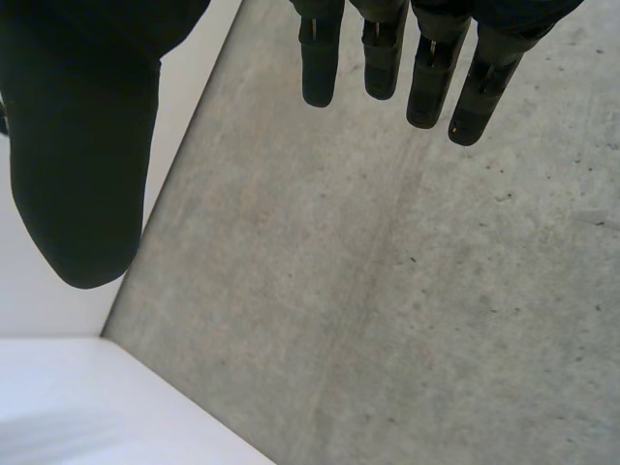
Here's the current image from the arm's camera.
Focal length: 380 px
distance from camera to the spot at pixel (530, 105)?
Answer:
633mm
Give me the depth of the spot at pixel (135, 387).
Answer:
756mm
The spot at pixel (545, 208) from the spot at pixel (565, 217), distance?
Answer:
29mm
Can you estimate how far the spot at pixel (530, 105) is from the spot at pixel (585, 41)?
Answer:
131mm
